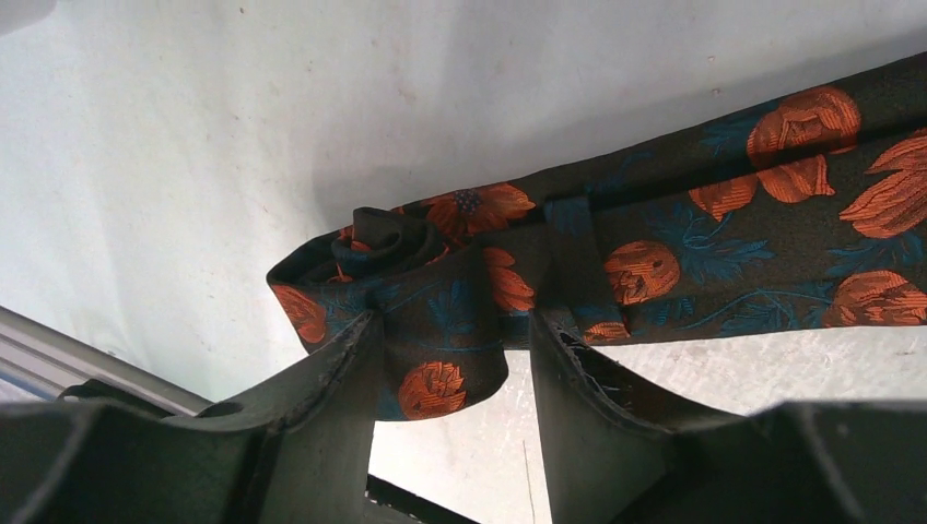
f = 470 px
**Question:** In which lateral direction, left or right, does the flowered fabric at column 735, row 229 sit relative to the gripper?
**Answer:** right

